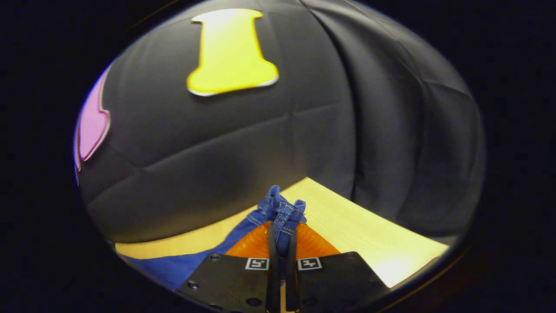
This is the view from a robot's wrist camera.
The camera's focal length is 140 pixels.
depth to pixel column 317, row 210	14.4 inches.
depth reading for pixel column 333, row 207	14.2 inches.
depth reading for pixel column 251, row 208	16.1 inches.
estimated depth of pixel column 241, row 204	14.9 inches.
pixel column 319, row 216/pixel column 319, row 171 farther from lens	Pixel column 319, row 171.
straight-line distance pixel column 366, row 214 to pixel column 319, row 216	5.2 inches.
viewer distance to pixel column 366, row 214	11.5 inches.
